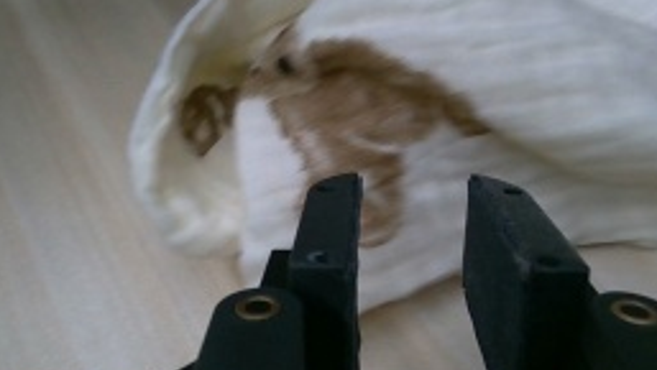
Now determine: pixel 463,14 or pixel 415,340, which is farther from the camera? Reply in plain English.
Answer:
In terms of distance to the camera, between pixel 463,14 and pixel 415,340 the larger belongs to pixel 415,340.
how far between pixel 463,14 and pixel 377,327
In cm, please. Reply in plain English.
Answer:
Pixel 463,14 and pixel 377,327 are 8.5 cm apart.
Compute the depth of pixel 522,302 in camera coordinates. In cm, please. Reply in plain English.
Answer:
The camera depth at pixel 522,302 is 6.8 cm.
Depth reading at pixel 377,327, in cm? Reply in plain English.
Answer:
By my estimate, pixel 377,327 is 15.2 cm from the camera.
